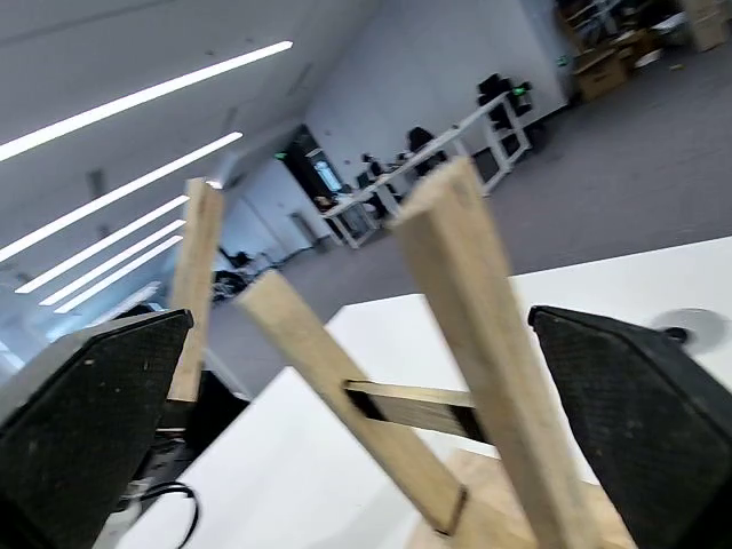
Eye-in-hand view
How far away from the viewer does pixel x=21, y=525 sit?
Roughly 4.7 cm

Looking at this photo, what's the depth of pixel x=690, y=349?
Roughly 27.0 cm

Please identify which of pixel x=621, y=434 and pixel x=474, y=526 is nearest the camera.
Pixel x=621, y=434

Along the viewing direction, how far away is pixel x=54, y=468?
Roughly 5.3 cm

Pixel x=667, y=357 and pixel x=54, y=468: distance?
Roughly 10.2 cm

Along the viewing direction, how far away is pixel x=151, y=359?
Roughly 7.9 cm

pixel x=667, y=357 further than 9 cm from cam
No

